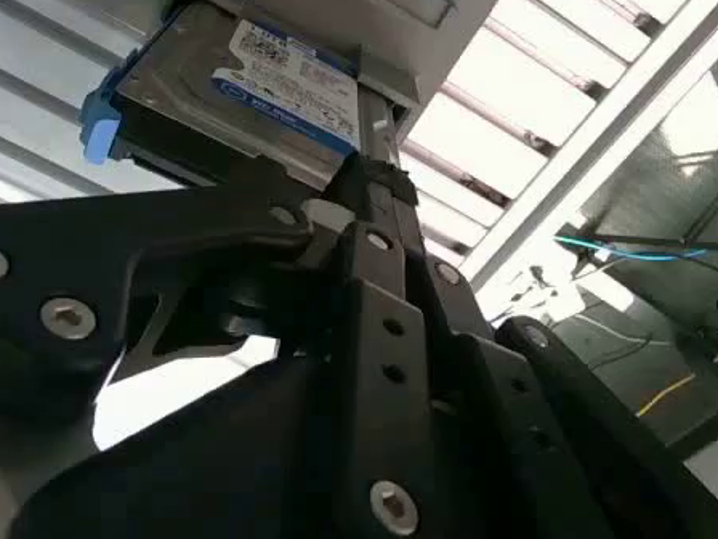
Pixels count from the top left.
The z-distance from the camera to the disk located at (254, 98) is 8.6 inches.
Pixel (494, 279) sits 16.3 inches from the camera.
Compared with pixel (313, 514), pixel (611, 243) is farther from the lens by 50.4 inches.
